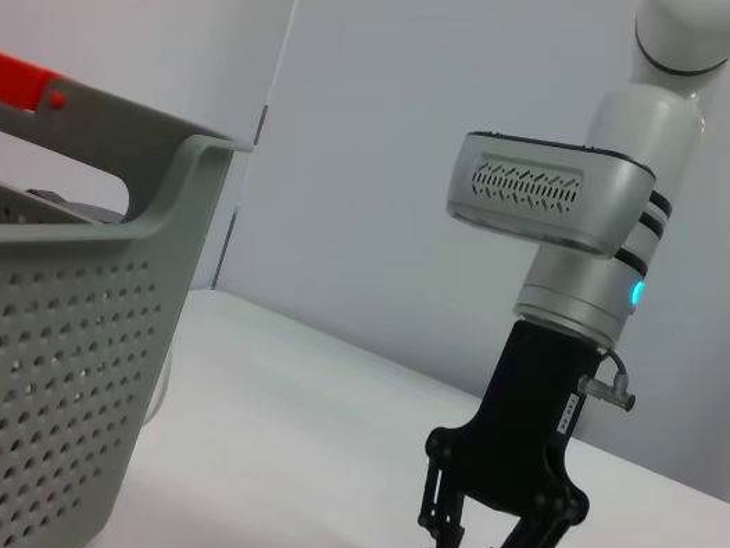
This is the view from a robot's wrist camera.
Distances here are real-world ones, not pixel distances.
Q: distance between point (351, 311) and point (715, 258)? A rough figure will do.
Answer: ~367 millimetres
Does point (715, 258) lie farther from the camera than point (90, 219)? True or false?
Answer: True
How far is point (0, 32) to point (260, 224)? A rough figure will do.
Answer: ~396 millimetres
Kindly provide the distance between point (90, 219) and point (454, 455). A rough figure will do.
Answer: ~214 millimetres
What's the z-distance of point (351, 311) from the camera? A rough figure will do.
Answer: ~899 millimetres
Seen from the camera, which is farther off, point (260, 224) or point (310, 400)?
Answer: Point (260, 224)
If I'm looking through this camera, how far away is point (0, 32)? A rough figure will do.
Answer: ~553 millimetres
